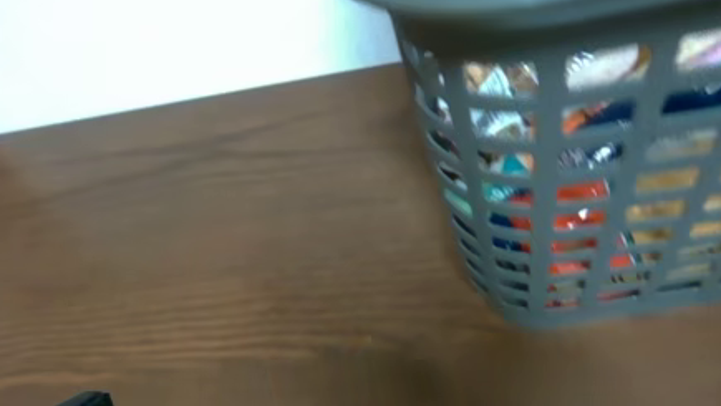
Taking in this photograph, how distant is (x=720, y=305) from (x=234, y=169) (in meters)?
0.437

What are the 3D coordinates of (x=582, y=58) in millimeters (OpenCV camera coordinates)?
(79, -51, 191)

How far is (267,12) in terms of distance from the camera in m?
0.581

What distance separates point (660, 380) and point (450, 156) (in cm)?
21.8

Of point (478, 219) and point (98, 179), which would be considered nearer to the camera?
point (478, 219)

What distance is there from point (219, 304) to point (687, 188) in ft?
1.142

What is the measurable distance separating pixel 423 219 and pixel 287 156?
0.552 ft

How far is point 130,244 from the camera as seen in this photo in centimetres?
51.6

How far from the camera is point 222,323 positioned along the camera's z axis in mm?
431

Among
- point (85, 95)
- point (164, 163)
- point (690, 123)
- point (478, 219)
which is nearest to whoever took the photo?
point (690, 123)

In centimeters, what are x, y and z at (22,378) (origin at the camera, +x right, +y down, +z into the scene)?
(-27.6, 14.4, 43.6)

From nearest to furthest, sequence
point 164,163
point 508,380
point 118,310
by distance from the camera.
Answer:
1. point 508,380
2. point 118,310
3. point 164,163

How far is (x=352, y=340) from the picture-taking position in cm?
39.7

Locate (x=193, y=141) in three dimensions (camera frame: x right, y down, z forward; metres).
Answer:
(-0.184, -0.067, 0.603)

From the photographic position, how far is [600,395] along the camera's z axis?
1.093 feet

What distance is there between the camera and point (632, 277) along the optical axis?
0.311m

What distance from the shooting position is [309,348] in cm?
39.9

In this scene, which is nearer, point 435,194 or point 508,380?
point 508,380

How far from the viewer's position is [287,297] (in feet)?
1.428

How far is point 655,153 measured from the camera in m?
0.223

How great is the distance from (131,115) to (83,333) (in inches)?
11.99

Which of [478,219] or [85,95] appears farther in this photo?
[85,95]

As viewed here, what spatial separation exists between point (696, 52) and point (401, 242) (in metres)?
0.289
